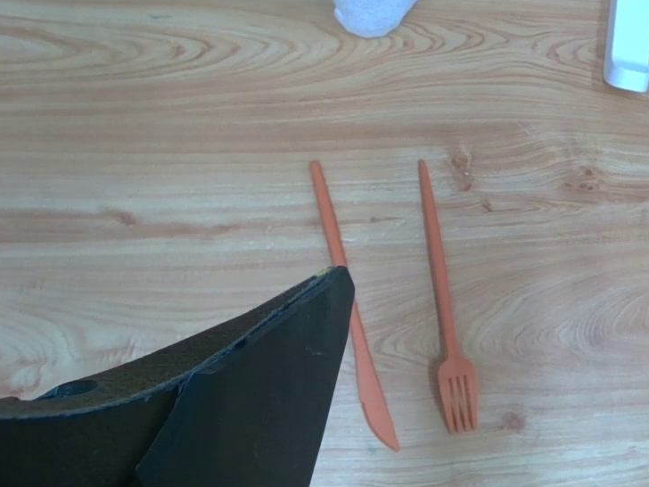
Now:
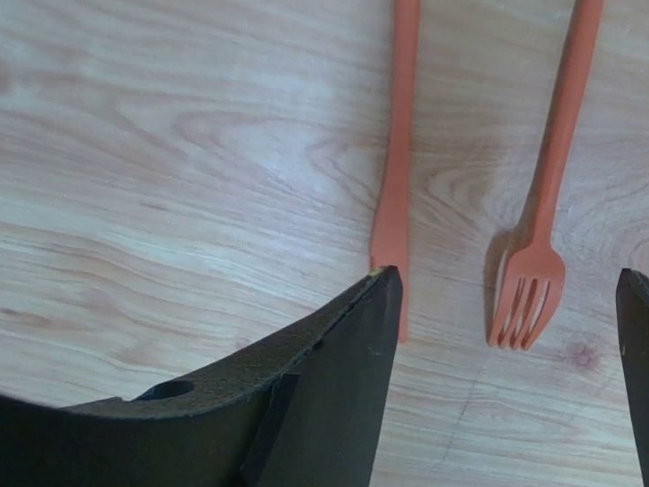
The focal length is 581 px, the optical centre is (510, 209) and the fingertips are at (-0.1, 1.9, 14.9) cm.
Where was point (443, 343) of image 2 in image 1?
[423, 443]
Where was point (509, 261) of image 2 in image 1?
[439, 373]
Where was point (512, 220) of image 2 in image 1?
[435, 351]
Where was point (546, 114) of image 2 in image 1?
[431, 286]
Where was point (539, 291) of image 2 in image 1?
[462, 383]
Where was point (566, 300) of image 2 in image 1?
[486, 388]
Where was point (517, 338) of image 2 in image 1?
[465, 421]
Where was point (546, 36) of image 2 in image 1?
[416, 247]
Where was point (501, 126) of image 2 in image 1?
[409, 301]
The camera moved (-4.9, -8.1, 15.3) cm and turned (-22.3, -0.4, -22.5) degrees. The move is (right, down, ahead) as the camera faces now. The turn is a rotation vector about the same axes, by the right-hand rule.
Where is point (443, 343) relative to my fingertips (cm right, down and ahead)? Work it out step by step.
Match in image 1: (423, 443)
Lens distortion: small
With the camera's turn undone = (423, 443) rotated by (22.3, 0.4, 22.5) degrees = (397, 164)
Shift in y = 164 − 343 = -179 px
Pixels from centre = 164 − 209 = -45 px
Depth = (focal length × move down − pixels from centre × move ahead) / shift = (581 × (-8.1) − (-45) × 15.3) / (-179) = (-4706.1 − (-688.5)) / (-179) = -4017.6 / (-179) = 22.4 cm
Right of the camera = (x − centre x) × depth / focal length = (443 − 510) × 22.4 / 581 = -2.6 cm
Down from the camera = (y − centre y) × depth / focal length = (343 − 209) × 22.4 / 581 = 5.2 cm
Offset = (right, down, depth) − fingertips = (-2.6, 5.2, 22.4) − (-0.1, 1.9, 14.9) = (-2.5, 3.3, 7.5) cm
Between the fingers? no
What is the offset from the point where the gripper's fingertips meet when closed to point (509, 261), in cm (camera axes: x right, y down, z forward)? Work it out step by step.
Match in image 1: (439, 373)
Lens distortion: small
With the camera's turn undone = (439, 373) rotated by (22.3, 0.4, 22.5) degrees = (432, 110)
Shift in y = 110 − 261 = -151 px
Pixels from centre = 110 − 209 = -99 px
Depth = (focal length × move down − pixels from centre × move ahead) / shift = (581 × (-8.1) − (-99) × 15.3) / (-151) = (-4706.1 − (-1514.7)) / (-151) = -3191.4 / (-151) = 21.1 cm
Right of the camera = (x − centre x) × depth / focal length = (509 − 510) × 21.1 / 581 = 0.0 cm
Down from the camera = (y − centre y) × depth / focal length = (261 − 209) × 21.1 / 581 = 1.9 cm
Offset = (right, down, depth) − fingertips = (0.0, 1.9, 21.1) − (-0.1, 1.9, 14.9) = (0.1, 0.0, 6.2) cm
Between the fingers? no
